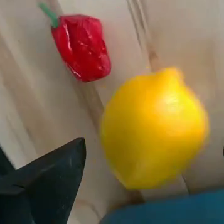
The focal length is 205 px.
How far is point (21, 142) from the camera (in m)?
0.154
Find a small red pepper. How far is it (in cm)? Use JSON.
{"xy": [81, 45], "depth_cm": 10.4}
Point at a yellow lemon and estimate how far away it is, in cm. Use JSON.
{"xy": [154, 126], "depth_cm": 9.7}
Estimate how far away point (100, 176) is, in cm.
15.8
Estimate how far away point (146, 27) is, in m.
0.113
